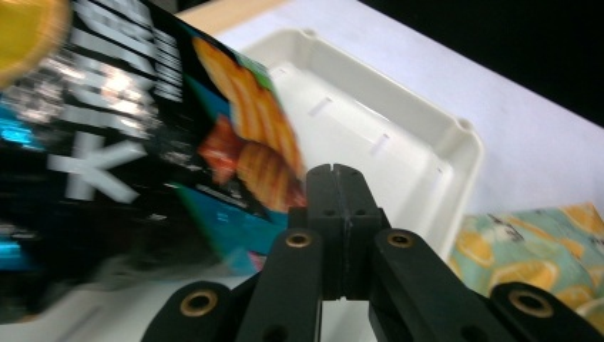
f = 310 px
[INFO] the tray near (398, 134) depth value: 283 millimetres.
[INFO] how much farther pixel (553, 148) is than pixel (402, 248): 259 millimetres.
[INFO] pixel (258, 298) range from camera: 54 millimetres.
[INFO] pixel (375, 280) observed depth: 74 millimetres.
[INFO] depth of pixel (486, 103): 352 millimetres.
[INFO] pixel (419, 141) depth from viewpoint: 281 millimetres.
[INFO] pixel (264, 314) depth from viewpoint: 50 millimetres.
